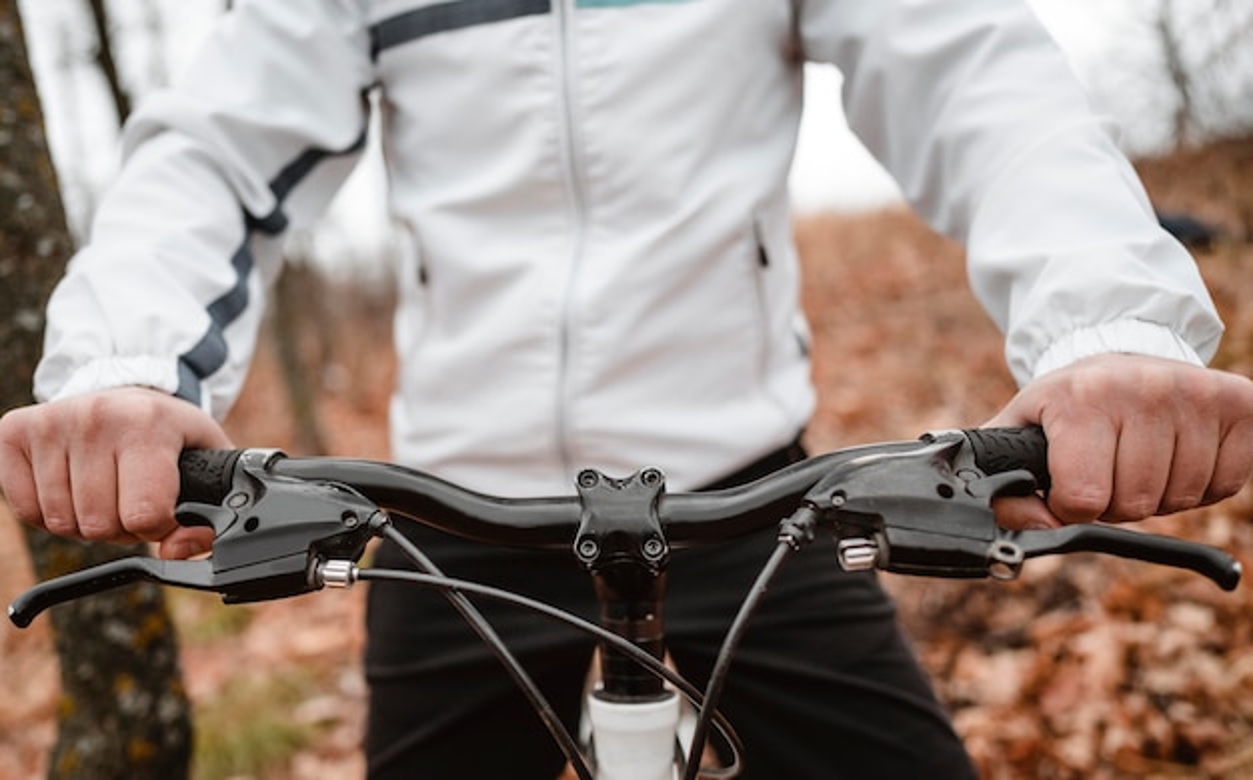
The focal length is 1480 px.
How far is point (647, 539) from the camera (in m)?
0.697
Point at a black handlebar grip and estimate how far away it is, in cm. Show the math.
Location: (1011, 451)
Edge pixels: (963, 433), (1047, 463)
Size in pixels = sqrt((1047 - 963)^2 + (463 - 433)^2) = 89 px
True size: about 4.3 cm
Distance = focal length * true size / size in pixels = 1480 * 4.3 / 89 = 71.5 cm
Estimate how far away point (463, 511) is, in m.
0.743
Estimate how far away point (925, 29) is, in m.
0.932
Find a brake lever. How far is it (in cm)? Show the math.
Location: (961, 519)
Edge pixels: (809, 495), (1237, 563)
Size in pixels = sqrt((1237 - 809)^2 + (563 - 495)^2) = 433 px
True size: about 19.7 cm
Distance = focal length * true size / size in pixels = 1480 * 19.7 / 433 = 67.3 cm
